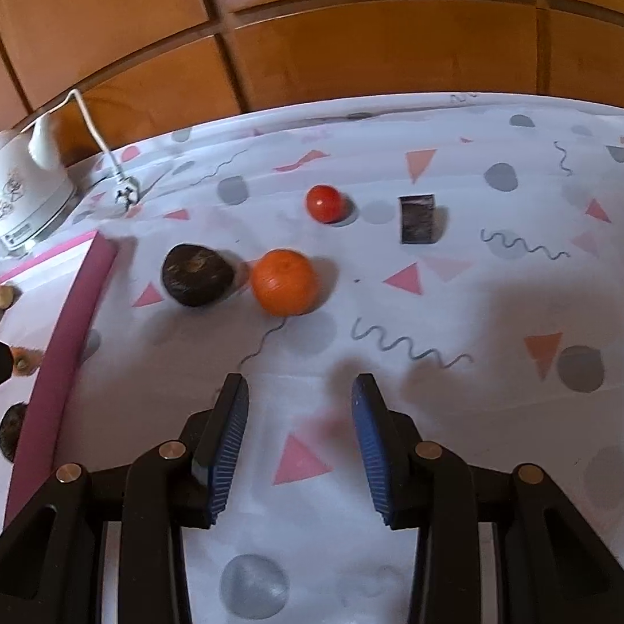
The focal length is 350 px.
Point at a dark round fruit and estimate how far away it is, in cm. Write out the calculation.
Pixel: (197, 275)
Edge pixels: (172, 296), (216, 253)
Apparent size = sqrt((216 - 172)^2 + (296 - 253)^2) = 62 px
Physical size: about 4.2 cm
Depth = focal length * physical size / apparent size = 350 * 4.2 / 62 = 23.7 cm
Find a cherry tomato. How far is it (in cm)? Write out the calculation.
Pixel: (324, 202)
Edge pixels: (305, 204), (345, 204)
Apparent size = 345 - 305 = 40 px
Physical size: about 3.0 cm
Depth = focal length * physical size / apparent size = 350 * 3.0 / 40 = 26.2 cm
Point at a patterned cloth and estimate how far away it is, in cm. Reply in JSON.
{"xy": [576, 327], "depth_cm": 15.6}
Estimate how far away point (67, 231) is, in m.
0.34
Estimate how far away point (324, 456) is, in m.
0.15
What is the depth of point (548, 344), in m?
0.16
